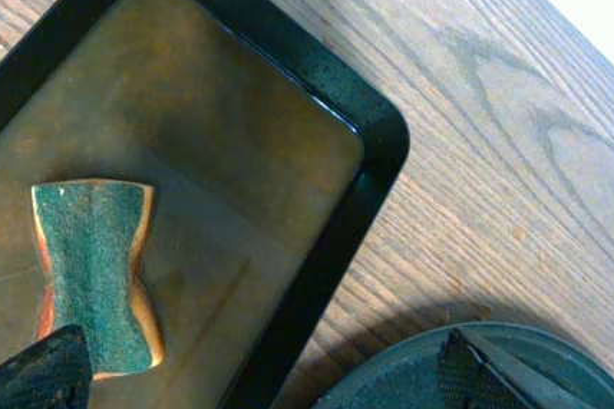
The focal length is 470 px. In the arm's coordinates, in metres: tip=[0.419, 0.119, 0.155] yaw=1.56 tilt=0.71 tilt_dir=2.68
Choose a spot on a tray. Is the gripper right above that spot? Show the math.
Tray: at (218, 109)
Going straight down, the gripper lands at: (155, 298)
Offset right in the image ≈ 0.030 m
Offset up in the image ≈ 0.105 m
Image right, in the arm's axes = (cos(yaw), sin(yaw)) = (cos(1.56), sin(1.56)) = (0.011, 1.000)
Image up, in the arm's axes = (-sin(yaw), cos(yaw)) = (-1.000, 0.011)
Move = offset right · image right + offset up · image up = 0.030 · (0.011, 1.000) + 0.105 · (-1.000, 0.011) = (-0.105, 0.031) m
New position = tip + move = (0.419, 0.119) + (-0.105, 0.031) = (0.314, 0.150) m
Distance to move = √((-0.105)² + 0.031²) = 0.109 m
Lined up (within 0.02 m)? 0.109 ≥ 0.02, so no
